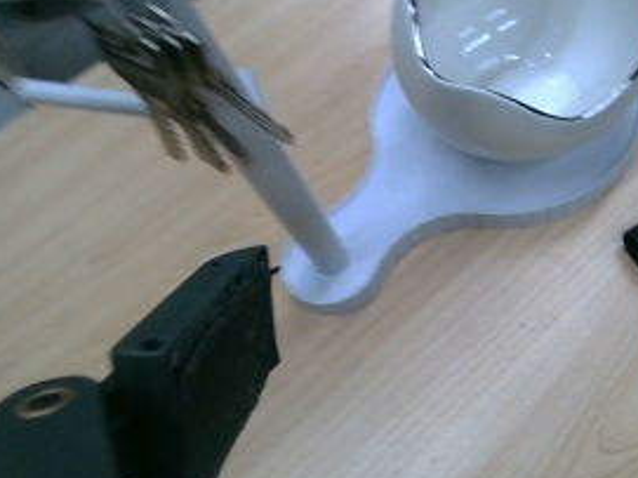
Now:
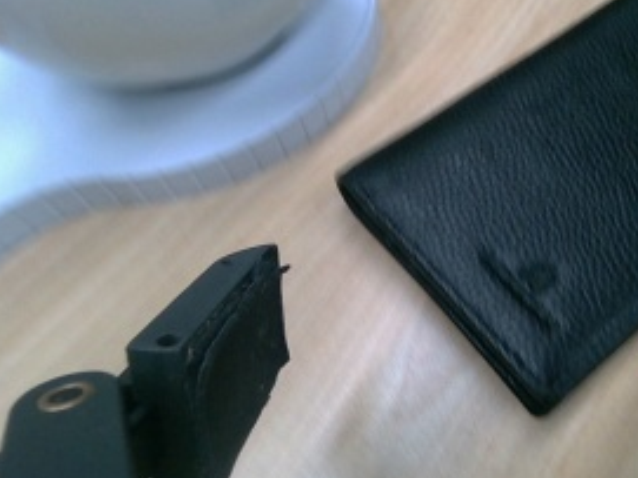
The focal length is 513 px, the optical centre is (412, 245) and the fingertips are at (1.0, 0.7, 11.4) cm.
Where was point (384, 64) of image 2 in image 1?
out of view
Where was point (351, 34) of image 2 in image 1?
[627, 134]
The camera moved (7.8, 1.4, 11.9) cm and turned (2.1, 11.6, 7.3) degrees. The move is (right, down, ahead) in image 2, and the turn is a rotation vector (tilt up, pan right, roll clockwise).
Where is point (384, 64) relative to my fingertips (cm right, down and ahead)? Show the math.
Match in image 1: out of view, so can't triangulate
Depth by eye ≈ 20.6 cm
Right of the camera = (x - centre x) × depth / focal length = (384 - 412) × 20.6 / 513 = -1.1 cm
Down from the camera = (y - centre y) × depth / focal length = (64 - 245) × 20.6 / 513 = -7.3 cm
Offset = (right, down, depth) - fingertips = (-1.1, -7.3, 20.6) - (1.0, 0.7, 11.4) = (-2.1, -8.0, 9.2) cm
Between the fingers? no
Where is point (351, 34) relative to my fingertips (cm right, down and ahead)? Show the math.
Match in image 1: (627, 134)
Lens distortion: small
Without the rotation = (627, 134) rotated by (-2.1, -11.6, -7.3) degrees = (499, 141)
Shift in x = 499 - 351 = 148 px
Pixels from centre = 499 - 412 = 87 px
Depth = (focal length × move right - pixels from centre × move ahead) / shift = (513 × 7.8 - 87 × 11.9) / 148 = (4001.4 - 1035.3) / 148 = 2966.1 / 148 = 20.0 cm
Right of the camera = (x - centre x) × depth / focal length = (351 - 412) × 20.0 / 513 = -2.4 cm
Down from the camera = (y - centre y) × depth / focal length = (34 - 245) × 20.0 / 513 = -8.2 cm
Offset = (right, down, depth) - fingertips = (-2.4, -8.2, 20.0) - (1.0, 0.7, 11.4) = (-3.4, -8.9, 8.6) cm
Between the fingers? no
